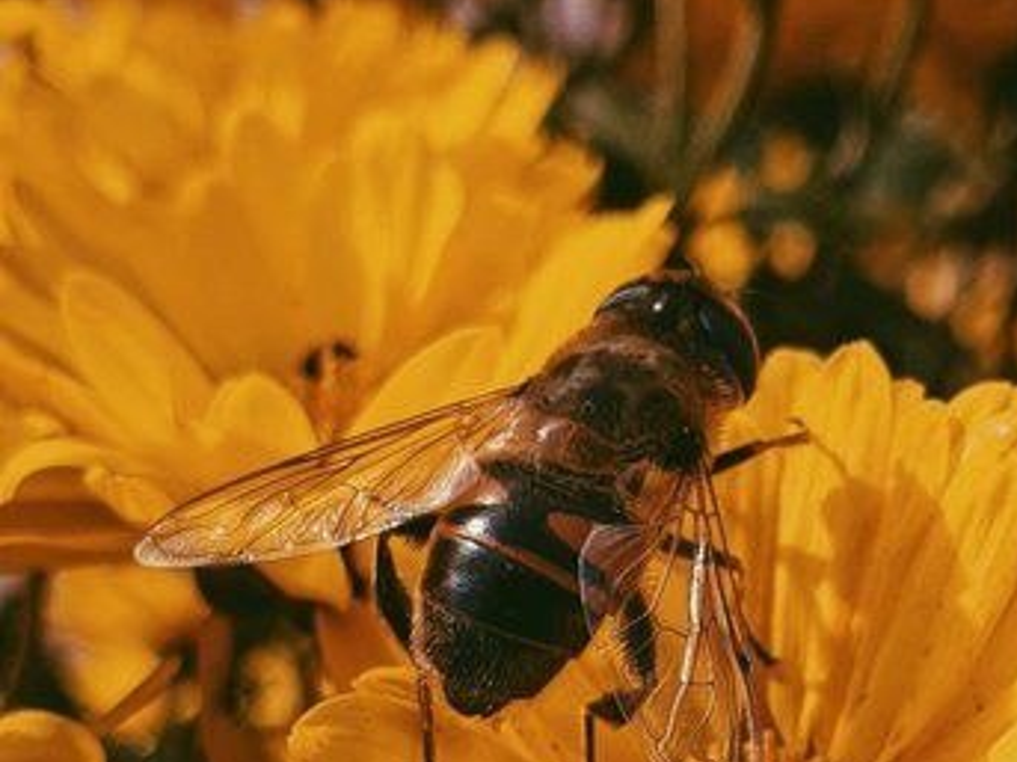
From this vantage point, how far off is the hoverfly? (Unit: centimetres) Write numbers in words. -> Twelve centimetres
